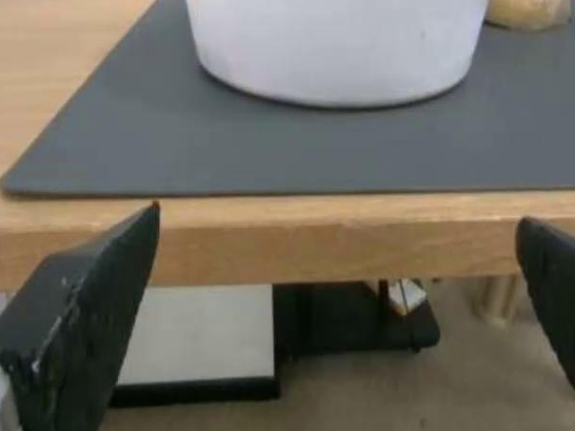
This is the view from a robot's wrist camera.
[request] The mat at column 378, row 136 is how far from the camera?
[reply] 25.4 cm
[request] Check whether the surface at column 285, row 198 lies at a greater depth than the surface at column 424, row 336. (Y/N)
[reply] N
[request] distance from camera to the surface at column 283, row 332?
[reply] 121.0 cm
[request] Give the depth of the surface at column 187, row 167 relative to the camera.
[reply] 22.7 cm
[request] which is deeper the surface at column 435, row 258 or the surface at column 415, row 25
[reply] The surface at column 415, row 25
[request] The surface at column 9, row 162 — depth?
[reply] 23.8 cm
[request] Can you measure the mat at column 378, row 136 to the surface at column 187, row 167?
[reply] 10.3 cm
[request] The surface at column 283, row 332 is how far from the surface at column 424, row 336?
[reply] 37.2 cm
